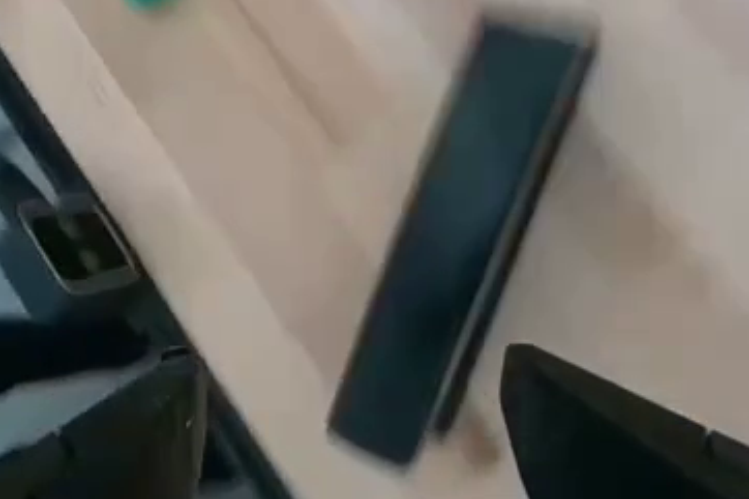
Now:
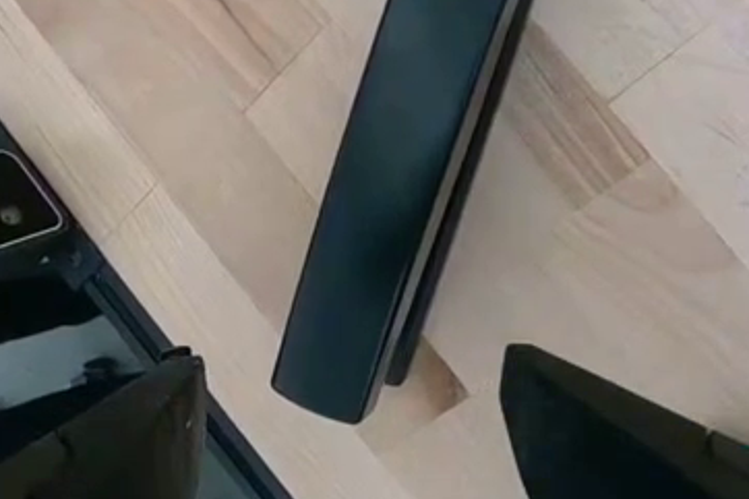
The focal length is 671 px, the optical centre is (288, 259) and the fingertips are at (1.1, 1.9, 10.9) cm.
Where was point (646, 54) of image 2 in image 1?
[684, 141]
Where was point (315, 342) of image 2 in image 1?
[371, 387]
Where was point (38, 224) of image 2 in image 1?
[113, 273]
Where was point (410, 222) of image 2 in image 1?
[463, 286]
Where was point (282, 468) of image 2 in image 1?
out of view
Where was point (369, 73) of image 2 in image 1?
[433, 154]
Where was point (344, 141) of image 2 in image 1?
[404, 216]
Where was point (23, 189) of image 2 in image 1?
[103, 239]
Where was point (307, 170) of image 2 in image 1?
[368, 238]
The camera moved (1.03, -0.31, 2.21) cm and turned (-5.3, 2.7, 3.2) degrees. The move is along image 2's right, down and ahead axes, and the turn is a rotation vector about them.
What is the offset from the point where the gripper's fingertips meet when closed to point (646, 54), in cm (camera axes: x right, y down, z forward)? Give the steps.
Match in image 1: (684, 141)
Lens distortion: small
With the camera's turn undone = (684, 141) rotated by (5.3, -2.7, -3.2) degrees = (642, 59)
Parallax in y = 59 - 54 = 5 px, too small to triangulate
Depth ≈ 19.2 cm
Right of the camera = (x - centre x) · depth / focal length = (646 - 288) · 19.2 / 671 = 10.2 cm
Down from the camera = (y - centre y) · depth / focal length = (54 - 259) · 19.2 / 671 = -5.9 cm
From the fingertips = (right, down, depth) - fingertips = (10.2, -5.9, 19.2) - (1.1, 1.9, 10.9) = (9.1, -7.8, 8.3) cm
If I closed now, would that point be between the fingertips? no
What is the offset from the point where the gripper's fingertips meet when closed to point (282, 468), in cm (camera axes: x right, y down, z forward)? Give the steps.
Match in image 1: out of view, so can't triangulate
Depth ≈ 27.8 cm
Right of the camera = (x - centre x) · depth / focal length = (282 - 288) · 27.8 / 671 = -0.2 cm
Down from the camera = (y - centre y) · depth / focal length = (468 - 259) · 27.8 / 671 = 8.7 cm
From the fingertips = (right, down, depth) - fingertips = (-0.2, 8.7, 27.8) - (1.1, 1.9, 10.9) = (-1.3, 6.8, 16.9) cm
If I closed now, would that point be between the fingertips? no
